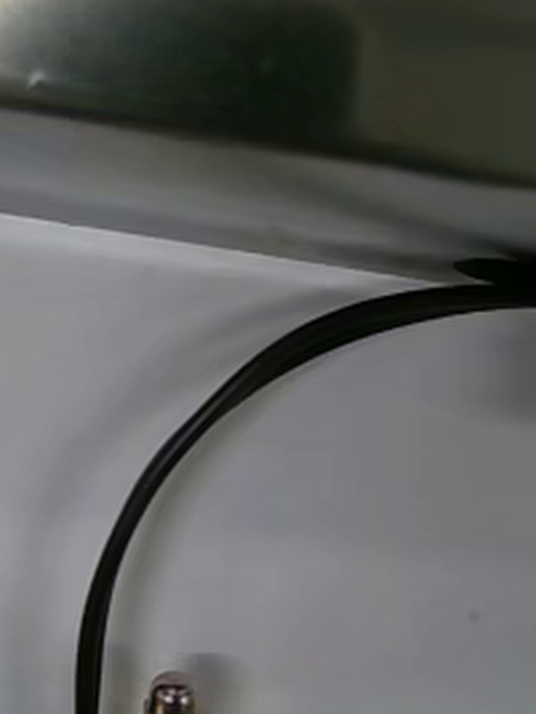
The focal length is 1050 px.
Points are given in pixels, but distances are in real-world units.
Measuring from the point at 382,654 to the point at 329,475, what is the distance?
0.019m

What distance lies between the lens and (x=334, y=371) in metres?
0.092

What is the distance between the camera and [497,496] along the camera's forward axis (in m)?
0.097

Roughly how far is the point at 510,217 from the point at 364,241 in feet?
0.048

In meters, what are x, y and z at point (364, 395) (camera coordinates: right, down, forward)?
(0.008, 0.004, 0.093)

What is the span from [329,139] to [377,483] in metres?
0.043

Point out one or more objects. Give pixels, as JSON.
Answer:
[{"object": "black cable", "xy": [100, 587]}]

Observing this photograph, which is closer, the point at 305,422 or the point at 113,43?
the point at 113,43

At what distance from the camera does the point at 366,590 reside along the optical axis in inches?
3.85

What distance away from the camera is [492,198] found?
6.4cm

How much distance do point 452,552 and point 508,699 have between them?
0.017 meters

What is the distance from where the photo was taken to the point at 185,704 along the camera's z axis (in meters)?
0.096

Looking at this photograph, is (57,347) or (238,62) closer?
(238,62)

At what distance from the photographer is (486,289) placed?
0.090 meters

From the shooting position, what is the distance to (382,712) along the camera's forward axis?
0.101 metres

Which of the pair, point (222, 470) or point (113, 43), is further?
point (222, 470)

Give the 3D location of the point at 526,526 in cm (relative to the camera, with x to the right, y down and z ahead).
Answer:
(2.4, 1.6, 9.8)

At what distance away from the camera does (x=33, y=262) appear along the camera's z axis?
8.7cm
